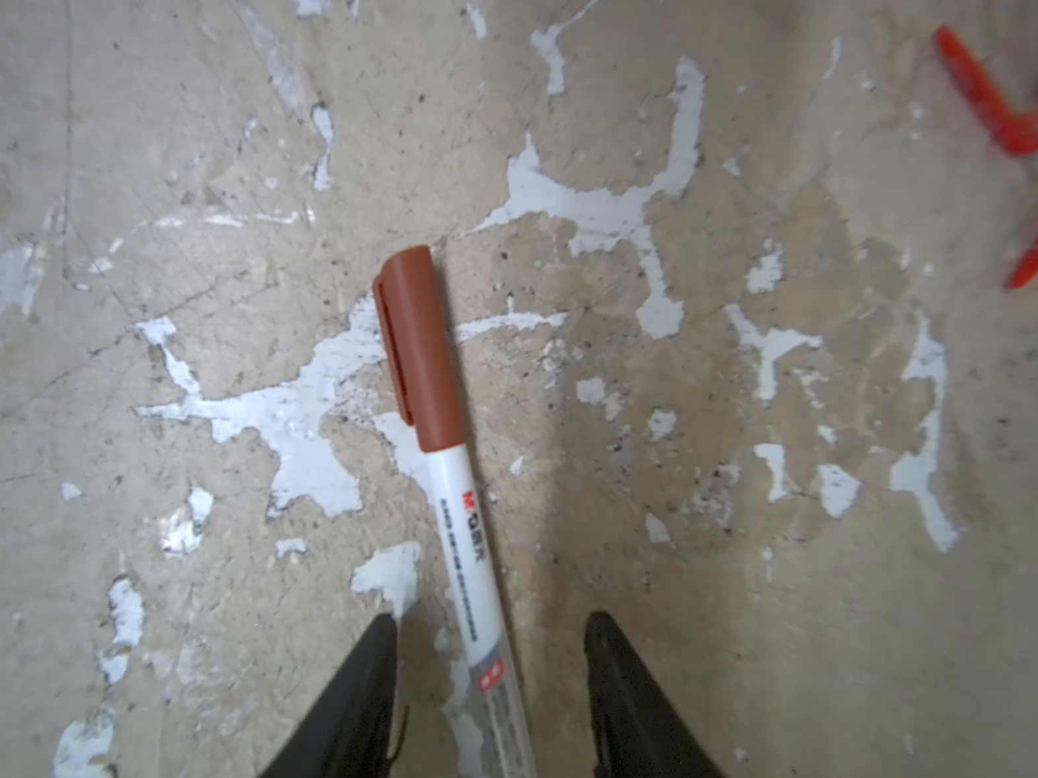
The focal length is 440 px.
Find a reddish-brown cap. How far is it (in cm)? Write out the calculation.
Location: (405, 286)
Opposite edges: (388, 356), (448, 344)
Size in the image = √((448 − 388)² + (356 − 344)²) = 61 px
True size ≈ 1.4 cm
Distance from the camera = focal length × true size / size in the image = 440 × 1.4 / 61 = 10.1 cm
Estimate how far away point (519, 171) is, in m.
0.112
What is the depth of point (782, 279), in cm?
12.6
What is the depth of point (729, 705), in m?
0.123
